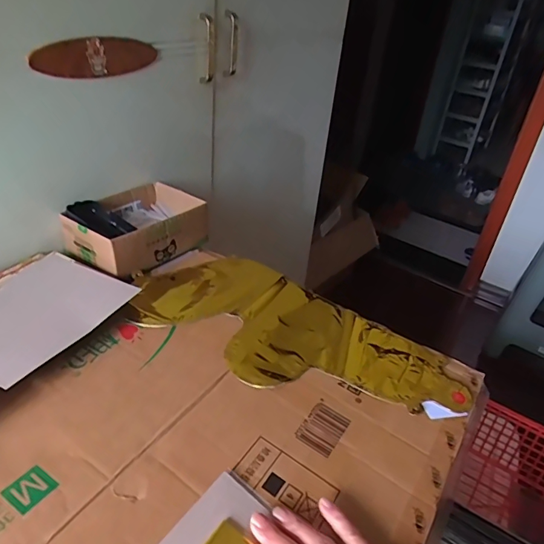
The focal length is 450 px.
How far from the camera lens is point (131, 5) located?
2.241ft

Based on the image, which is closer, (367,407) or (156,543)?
(156,543)

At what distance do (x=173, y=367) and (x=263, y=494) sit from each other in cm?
17.7

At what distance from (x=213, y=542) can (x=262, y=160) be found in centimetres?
171.8

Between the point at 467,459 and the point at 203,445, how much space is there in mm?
724

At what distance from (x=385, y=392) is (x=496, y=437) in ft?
1.813

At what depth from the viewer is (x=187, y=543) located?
0.356 meters

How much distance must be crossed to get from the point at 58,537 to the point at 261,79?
5.156 ft

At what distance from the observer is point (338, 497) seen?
0.407m

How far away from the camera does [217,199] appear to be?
6.977ft

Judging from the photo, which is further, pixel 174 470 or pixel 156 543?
pixel 174 470

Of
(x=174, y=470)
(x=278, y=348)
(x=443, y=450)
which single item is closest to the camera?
(x=174, y=470)

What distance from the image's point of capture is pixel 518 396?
193.5 cm

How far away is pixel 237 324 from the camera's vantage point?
0.579 m

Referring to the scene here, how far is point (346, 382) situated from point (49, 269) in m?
0.422

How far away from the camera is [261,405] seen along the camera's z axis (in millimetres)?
479

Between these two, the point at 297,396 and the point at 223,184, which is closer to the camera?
the point at 297,396

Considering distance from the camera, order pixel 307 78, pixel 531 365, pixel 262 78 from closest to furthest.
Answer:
pixel 307 78
pixel 262 78
pixel 531 365

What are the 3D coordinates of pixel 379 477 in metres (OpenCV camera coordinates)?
(0.104, 0.199, 0.433)

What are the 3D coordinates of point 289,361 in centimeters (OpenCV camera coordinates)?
(2.0, 10.6, 52.9)

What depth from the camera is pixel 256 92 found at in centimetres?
167.5

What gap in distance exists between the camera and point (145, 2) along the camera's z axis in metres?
0.681

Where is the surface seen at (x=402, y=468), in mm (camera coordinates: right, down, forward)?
(130, 195, 444)
